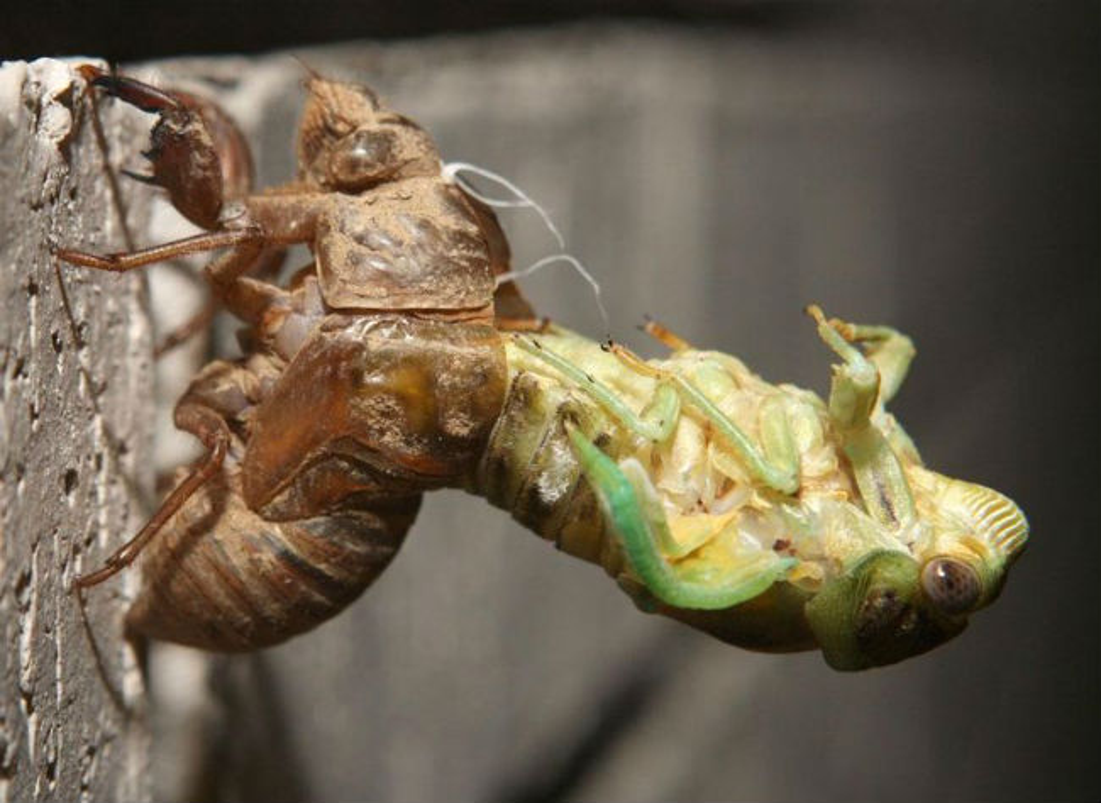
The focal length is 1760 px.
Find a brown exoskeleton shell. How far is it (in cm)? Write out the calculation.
Location: (314, 365)
Endpoints: (263, 644), (365, 90)
Span in the image = √((365 − 263)² + (644 − 90)²) = 563 px
True span ≈ 3.0 cm
Depth = focal length × true span ÷ span in the image = 1760 × 3.0 ÷ 563 = 9.4 cm
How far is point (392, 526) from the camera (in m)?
0.097
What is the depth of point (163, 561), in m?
0.096
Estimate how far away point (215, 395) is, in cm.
9.6
